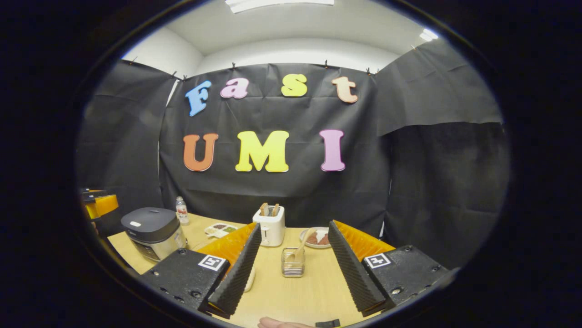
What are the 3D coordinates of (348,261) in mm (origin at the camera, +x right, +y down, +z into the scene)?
(40, 75, 77)

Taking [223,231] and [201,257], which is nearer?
[201,257]

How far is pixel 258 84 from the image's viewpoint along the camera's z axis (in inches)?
36.22

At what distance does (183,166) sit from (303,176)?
0.871 m

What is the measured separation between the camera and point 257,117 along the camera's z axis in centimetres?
92.7

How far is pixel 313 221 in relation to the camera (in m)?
0.916

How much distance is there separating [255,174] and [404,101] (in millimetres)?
1133

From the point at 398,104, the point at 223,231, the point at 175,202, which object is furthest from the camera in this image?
the point at 175,202

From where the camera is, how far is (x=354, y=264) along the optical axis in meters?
0.065

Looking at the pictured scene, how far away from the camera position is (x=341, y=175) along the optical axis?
3.041ft

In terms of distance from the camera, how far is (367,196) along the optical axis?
2.984ft

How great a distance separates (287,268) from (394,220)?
32.49 inches

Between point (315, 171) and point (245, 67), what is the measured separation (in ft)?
3.682

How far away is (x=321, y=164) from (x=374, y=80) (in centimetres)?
100.5

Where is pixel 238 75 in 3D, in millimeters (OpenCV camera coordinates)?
(-434, -848, 913)

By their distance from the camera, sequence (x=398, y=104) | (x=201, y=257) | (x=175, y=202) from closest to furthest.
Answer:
(x=201, y=257) → (x=398, y=104) → (x=175, y=202)

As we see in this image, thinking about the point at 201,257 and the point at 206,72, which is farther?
the point at 206,72

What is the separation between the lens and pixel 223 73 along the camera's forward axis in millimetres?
904

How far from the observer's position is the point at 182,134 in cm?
87.7

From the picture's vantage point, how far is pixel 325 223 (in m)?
0.918

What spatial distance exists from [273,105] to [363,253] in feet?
3.365

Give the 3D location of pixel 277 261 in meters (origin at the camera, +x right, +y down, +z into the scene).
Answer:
(-0.052, 0.398, 0.437)
